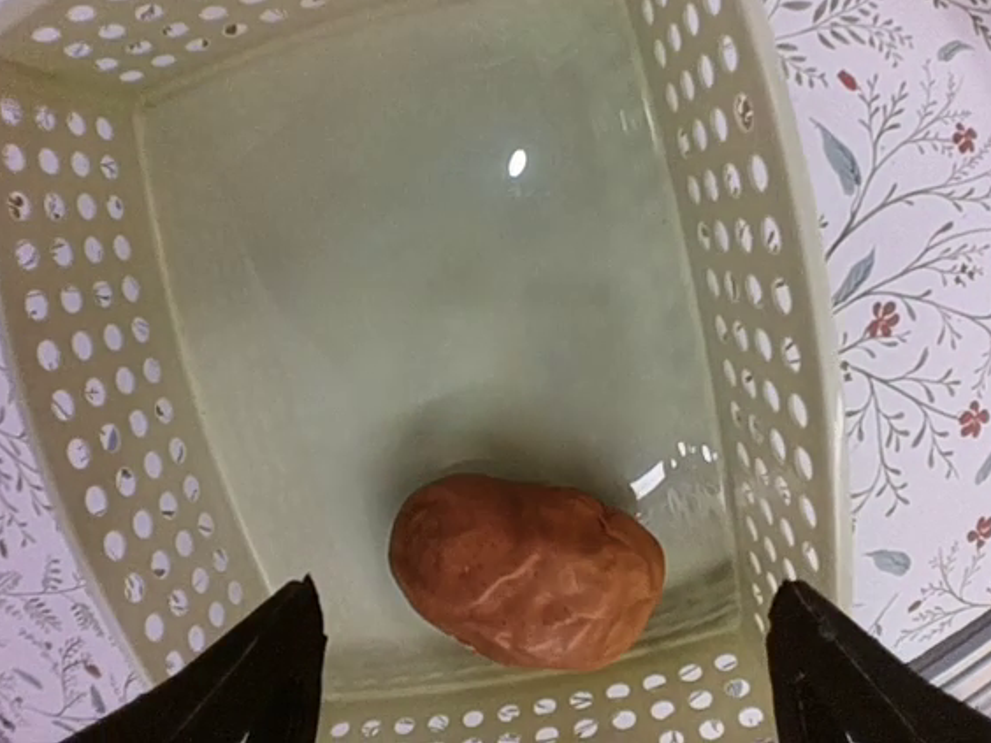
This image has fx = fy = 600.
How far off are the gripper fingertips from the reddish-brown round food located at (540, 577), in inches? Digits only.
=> 3
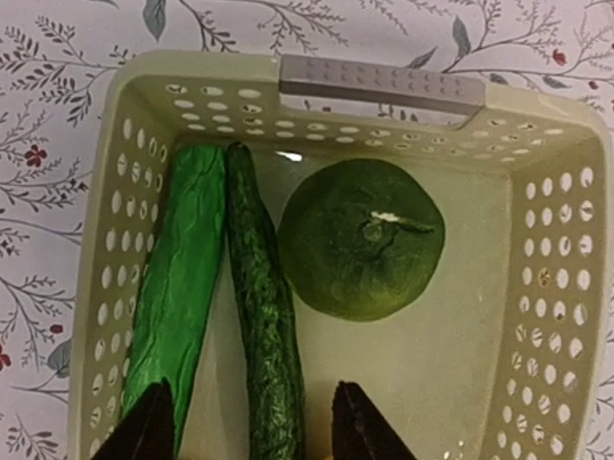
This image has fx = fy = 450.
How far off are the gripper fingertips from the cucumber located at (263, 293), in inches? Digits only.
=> 4
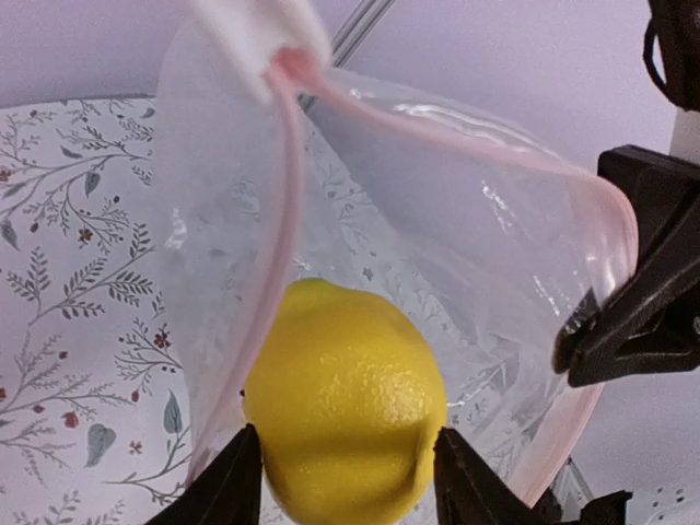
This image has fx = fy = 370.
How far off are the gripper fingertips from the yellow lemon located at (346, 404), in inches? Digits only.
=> 1
